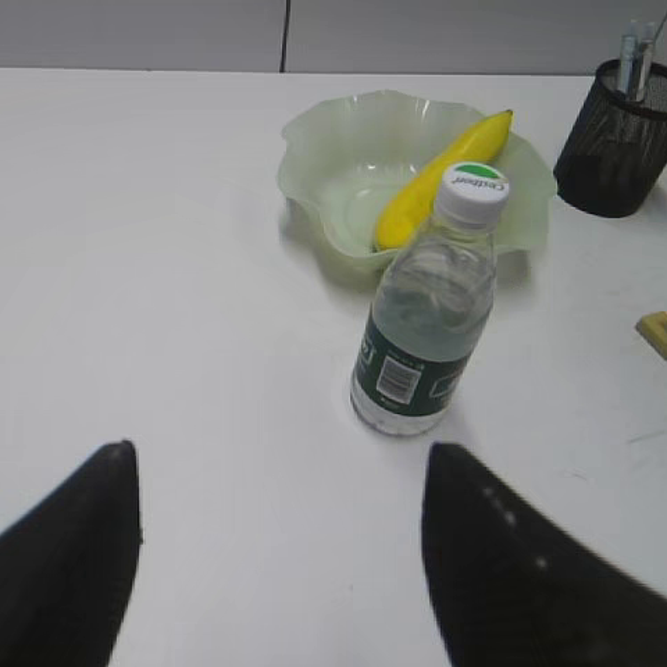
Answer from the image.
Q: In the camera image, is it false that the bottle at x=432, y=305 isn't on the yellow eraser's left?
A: yes
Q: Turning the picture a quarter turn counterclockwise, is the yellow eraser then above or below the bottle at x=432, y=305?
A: above
